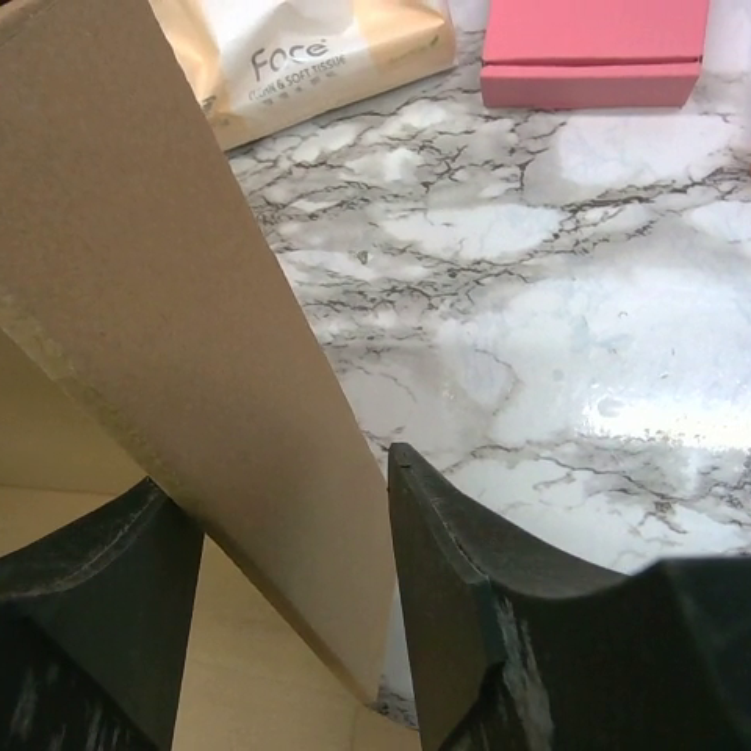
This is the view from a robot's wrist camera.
Gust hitting the paper box near (58, 312) on its outward-facing side: would it move left or right in the photo? right
If you had to point to where the paper box near (58, 312) isn't, would you point left or right of centre? right
